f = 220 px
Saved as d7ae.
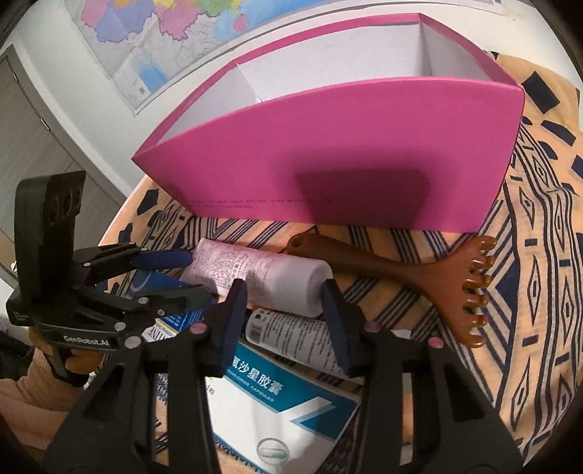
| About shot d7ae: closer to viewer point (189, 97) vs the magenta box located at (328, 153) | magenta box located at (328, 153) |
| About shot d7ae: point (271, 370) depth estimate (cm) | 10 |
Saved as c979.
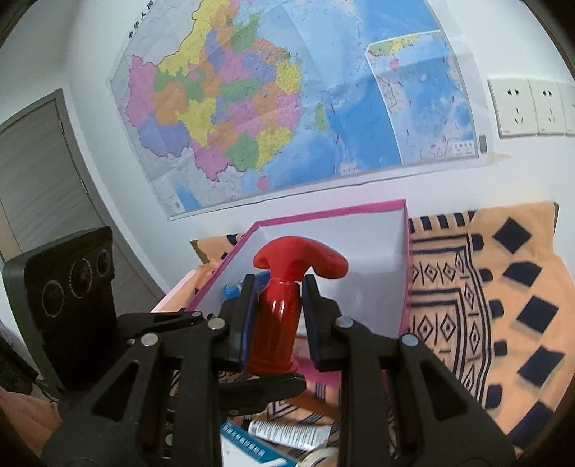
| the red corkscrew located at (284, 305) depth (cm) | 11 |
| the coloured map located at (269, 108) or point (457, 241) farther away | coloured map located at (269, 108) |
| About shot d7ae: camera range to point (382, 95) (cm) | 7 |
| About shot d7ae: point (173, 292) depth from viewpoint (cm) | 13 |
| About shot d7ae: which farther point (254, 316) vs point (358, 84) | point (254, 316) |
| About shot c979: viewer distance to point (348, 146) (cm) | 32 |
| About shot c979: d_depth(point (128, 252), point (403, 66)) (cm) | 103 |
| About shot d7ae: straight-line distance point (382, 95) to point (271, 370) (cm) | 14 |
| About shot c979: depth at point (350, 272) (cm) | 36 |
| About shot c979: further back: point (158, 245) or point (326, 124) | point (158, 245) |
